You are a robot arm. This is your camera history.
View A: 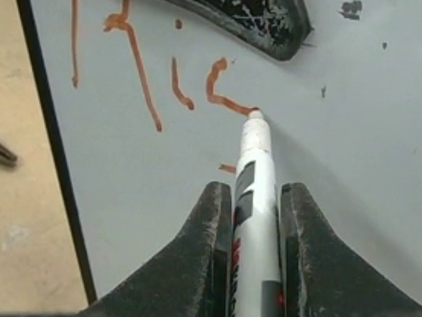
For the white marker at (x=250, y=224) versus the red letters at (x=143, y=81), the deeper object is the red letters.
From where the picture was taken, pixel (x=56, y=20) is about 222 mm away.
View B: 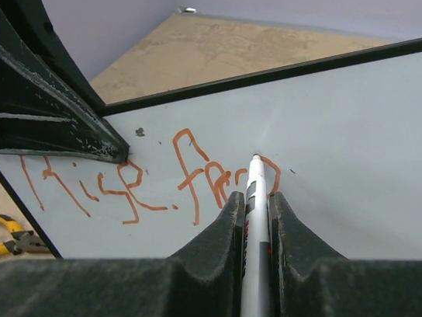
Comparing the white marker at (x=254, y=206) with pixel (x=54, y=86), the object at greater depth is pixel (x=54, y=86).
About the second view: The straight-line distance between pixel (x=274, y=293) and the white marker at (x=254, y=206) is 48 mm.
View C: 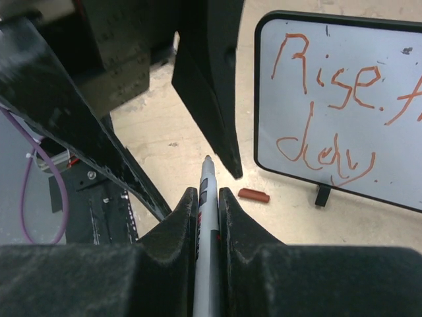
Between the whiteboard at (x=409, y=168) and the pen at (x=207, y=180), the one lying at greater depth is the whiteboard.
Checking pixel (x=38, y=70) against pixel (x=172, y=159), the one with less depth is pixel (x=38, y=70).
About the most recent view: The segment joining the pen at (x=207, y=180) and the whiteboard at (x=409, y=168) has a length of 236 mm.
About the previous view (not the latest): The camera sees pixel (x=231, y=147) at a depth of 197 mm.
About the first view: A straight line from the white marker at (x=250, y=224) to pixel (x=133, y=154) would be 114 mm long.
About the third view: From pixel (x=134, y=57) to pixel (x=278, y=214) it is 300 mm.
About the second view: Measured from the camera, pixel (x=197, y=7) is 794 mm away.
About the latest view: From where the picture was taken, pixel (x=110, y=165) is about 125 mm away.
